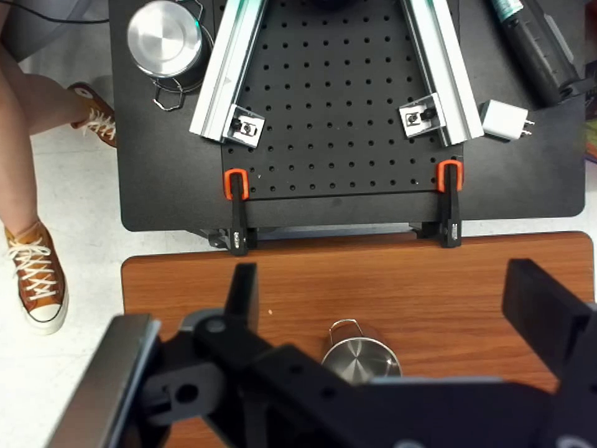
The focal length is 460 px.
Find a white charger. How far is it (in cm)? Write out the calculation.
Location: (504, 119)
Edge pixels: (480, 115), (524, 126)
Size in the image = sqrt((524 - 480)^2 + (126 - 115)^2) = 45 px
Physical size ≈ 5.5 cm
Depth = focal length * physical size / size in the image = 460 * 5.5 / 45 = 56.2 cm
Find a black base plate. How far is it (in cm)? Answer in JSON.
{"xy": [335, 124], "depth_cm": 58.0}
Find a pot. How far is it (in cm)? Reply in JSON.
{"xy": [358, 359], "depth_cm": 57.3}
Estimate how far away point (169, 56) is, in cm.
51.6
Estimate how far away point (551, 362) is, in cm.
13.3
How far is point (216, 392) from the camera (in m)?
0.114
